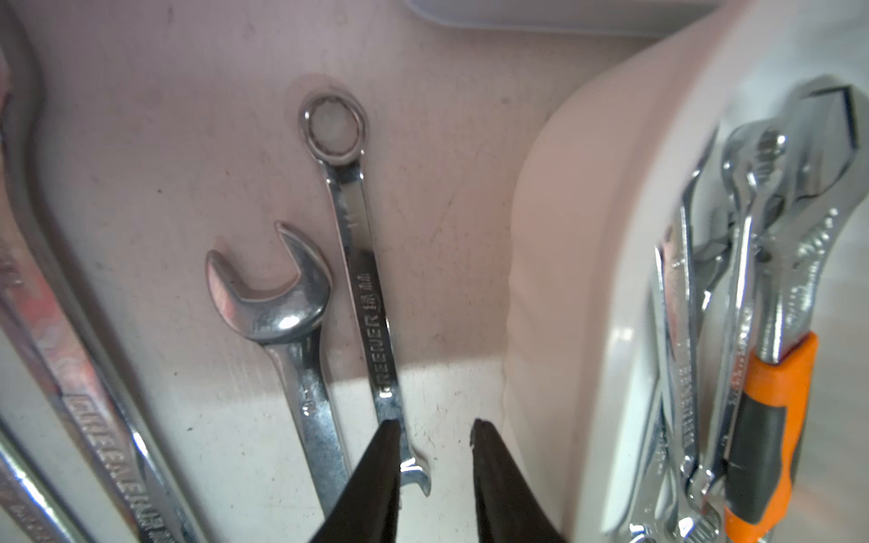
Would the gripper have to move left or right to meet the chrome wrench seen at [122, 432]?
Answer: For the chrome wrench seen at [122, 432], it's left.
